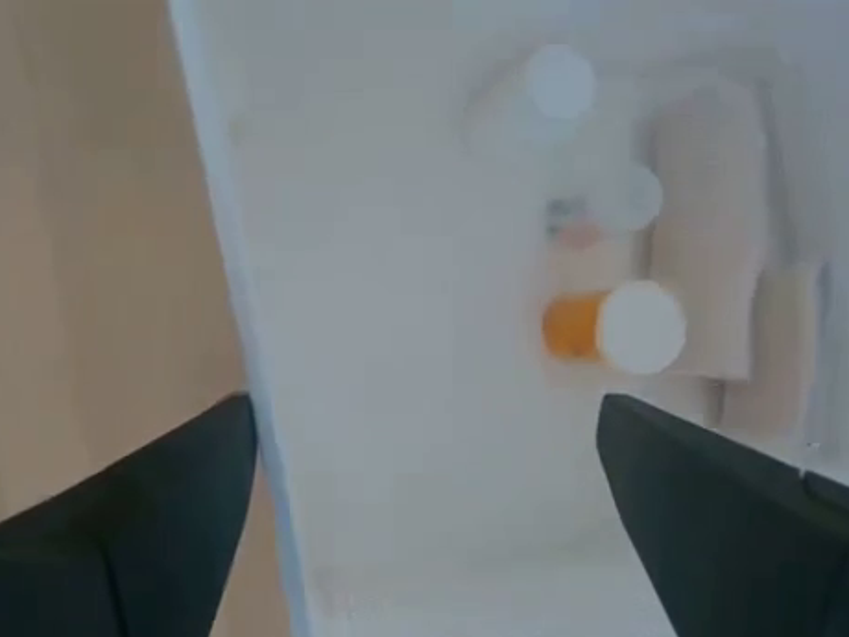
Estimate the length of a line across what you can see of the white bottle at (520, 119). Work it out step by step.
Actual size ≈ 7.2 cm
Edge pixels: (482, 155), (586, 60)
Apparent size = √((586 - 482)² + (155 - 60)²) = 141 px
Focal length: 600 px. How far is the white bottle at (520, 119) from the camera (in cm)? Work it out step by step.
Distance from the camera = focal length · actual size / apparent size = 600 · 7.2 / 141 = 30.6 cm
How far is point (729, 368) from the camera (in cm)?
31.3
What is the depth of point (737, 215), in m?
0.318
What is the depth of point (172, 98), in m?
0.309
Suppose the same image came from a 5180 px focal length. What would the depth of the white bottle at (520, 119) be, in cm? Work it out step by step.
Distance from the camera = focal length · actual size / apparent size = 5180 · 7.2 / 141 = 264.5 cm
